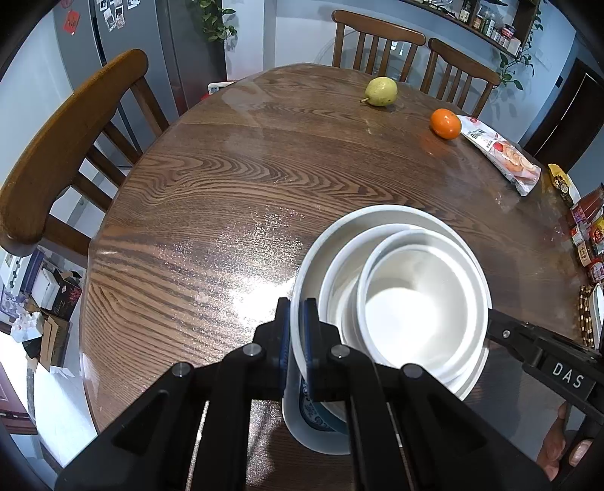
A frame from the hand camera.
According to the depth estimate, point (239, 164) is 24.9 cm from the camera.
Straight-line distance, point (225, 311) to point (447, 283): 16.7 cm.
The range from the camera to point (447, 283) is 13.2 cm.
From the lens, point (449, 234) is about 13.9 cm away.
